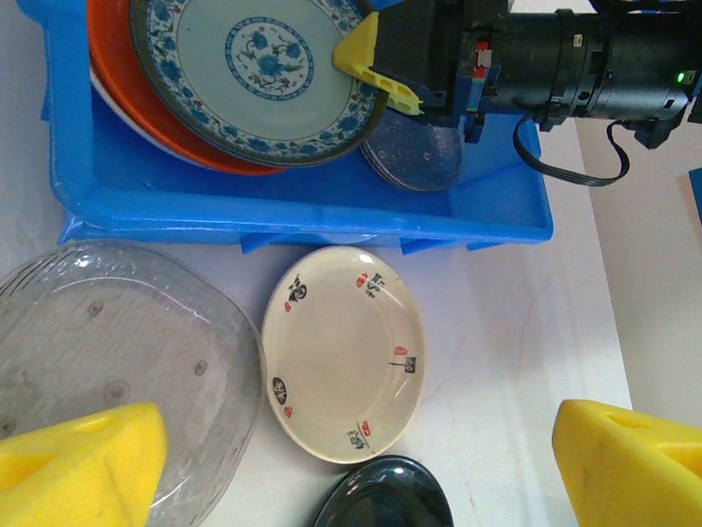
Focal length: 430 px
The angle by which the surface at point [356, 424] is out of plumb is 72 degrees.
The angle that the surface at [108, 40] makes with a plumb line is 80 degrees.
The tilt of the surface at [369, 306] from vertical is 86 degrees.
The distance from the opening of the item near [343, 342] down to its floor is 1.4 centimeters.
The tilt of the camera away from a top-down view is 42 degrees.
